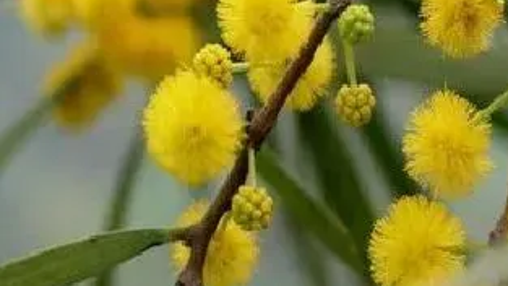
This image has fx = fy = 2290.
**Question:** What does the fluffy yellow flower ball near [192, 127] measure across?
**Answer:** Looks like 1.1 cm.

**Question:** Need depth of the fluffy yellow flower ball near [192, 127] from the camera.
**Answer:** 22.2 cm.

